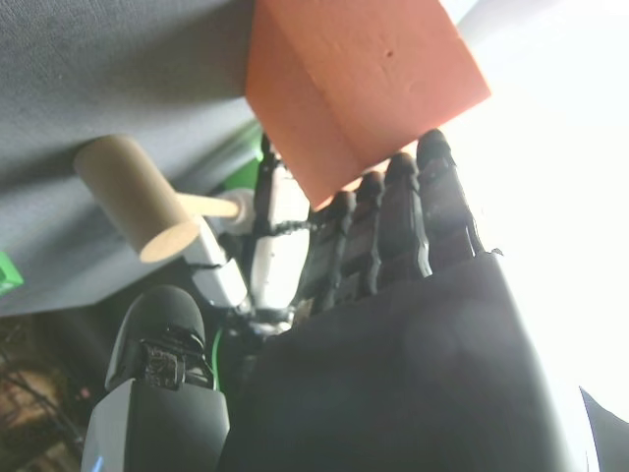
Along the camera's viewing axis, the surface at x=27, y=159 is 17 centimetres out.
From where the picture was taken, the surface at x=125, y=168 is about 20 centimetres away.
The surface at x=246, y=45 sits 20 centimetres from the camera.
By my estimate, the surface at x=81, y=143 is 19 centimetres from the camera.
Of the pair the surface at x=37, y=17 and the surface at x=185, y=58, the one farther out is the surface at x=185, y=58.
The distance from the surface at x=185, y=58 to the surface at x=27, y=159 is 10 centimetres.
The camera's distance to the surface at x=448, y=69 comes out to 18 centimetres.
